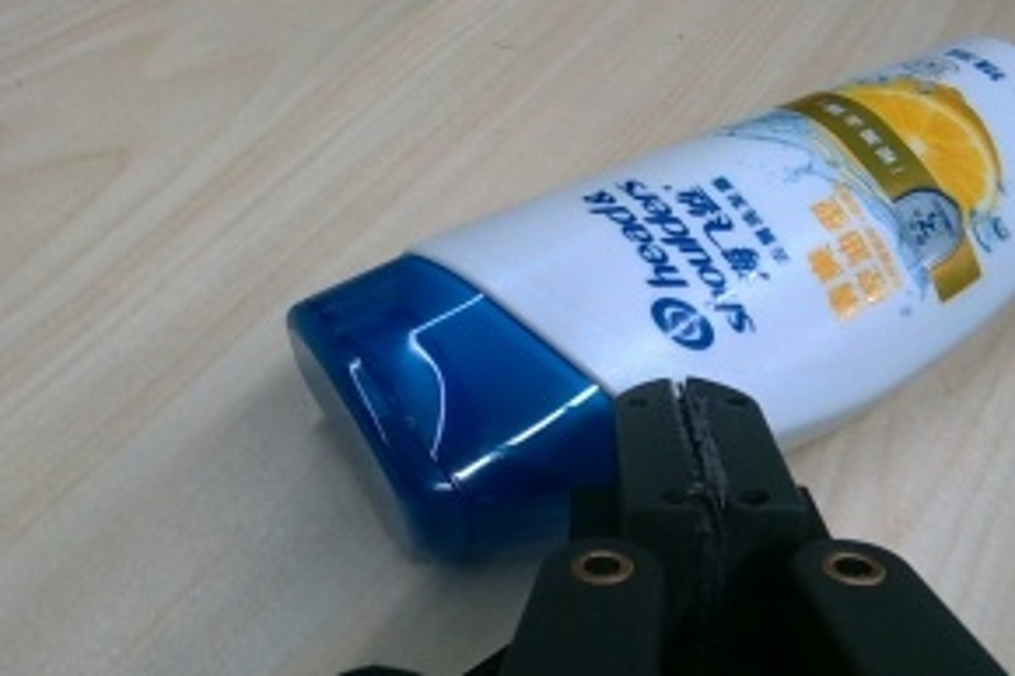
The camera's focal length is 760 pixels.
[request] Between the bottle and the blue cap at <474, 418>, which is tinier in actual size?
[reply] blue cap
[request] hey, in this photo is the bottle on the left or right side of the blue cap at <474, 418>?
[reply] right
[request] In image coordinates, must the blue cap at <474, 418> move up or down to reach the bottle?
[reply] up
